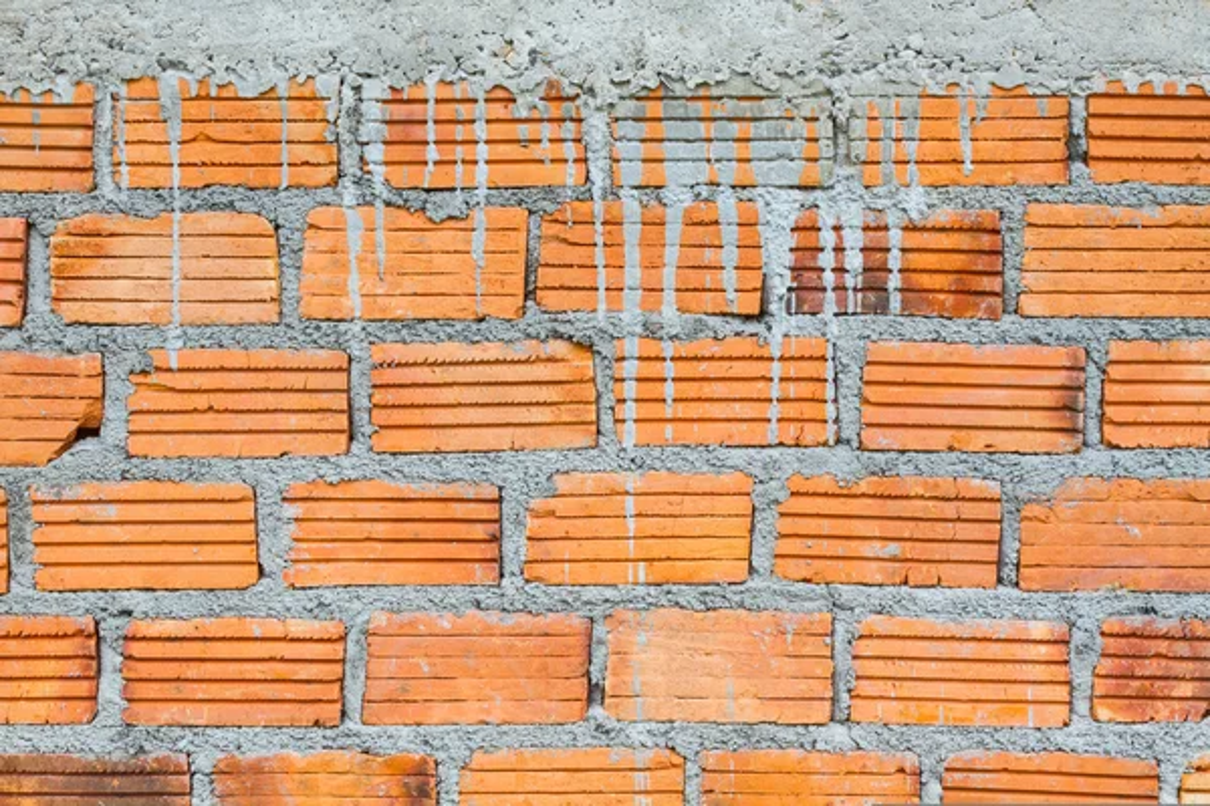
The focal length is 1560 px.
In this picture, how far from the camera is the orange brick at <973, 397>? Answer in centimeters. 109.0 cm.
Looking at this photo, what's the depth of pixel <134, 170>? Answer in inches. 42.6 in.
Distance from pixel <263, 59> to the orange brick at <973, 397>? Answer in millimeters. 546 mm.
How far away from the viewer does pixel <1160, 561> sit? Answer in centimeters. 109.5 cm.
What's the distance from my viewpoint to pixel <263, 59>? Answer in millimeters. 1076 mm.
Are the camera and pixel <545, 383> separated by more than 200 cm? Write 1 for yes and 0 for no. 0
